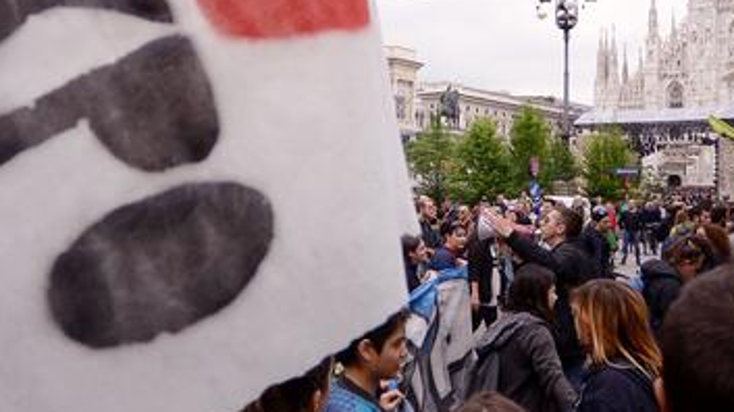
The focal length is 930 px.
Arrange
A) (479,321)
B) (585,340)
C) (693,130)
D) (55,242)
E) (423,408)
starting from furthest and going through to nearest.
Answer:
(693,130)
(479,321)
(423,408)
(585,340)
(55,242)

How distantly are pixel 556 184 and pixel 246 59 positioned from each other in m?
51.9

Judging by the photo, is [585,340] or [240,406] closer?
[240,406]

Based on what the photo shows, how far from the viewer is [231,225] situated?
1.48m

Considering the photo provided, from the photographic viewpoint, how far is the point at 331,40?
1.56 meters

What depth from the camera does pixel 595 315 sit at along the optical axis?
3680mm

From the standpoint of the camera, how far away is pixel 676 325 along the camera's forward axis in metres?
1.49

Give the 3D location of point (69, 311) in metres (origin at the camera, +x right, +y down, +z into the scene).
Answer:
(-0.45, 0.16, 1.41)

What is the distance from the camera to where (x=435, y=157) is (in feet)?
162

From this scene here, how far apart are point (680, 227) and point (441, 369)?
7547 mm

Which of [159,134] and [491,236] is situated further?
[491,236]

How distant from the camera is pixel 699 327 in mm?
1469

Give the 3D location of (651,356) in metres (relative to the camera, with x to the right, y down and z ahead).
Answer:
(1.08, 0.56, 3.65)

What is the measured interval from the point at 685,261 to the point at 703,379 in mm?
6316

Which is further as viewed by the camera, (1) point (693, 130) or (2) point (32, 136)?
(1) point (693, 130)

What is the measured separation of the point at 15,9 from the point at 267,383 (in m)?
0.72

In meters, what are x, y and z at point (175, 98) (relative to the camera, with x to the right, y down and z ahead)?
(-0.31, -0.18, 1.50)

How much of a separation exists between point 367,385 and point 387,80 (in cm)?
186

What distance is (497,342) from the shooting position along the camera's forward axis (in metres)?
4.57

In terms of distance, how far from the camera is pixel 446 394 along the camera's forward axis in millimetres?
5683

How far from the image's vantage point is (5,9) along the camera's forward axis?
1474mm

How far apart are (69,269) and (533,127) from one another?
1889 inches

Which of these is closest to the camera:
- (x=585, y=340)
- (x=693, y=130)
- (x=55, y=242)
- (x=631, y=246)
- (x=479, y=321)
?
(x=55, y=242)
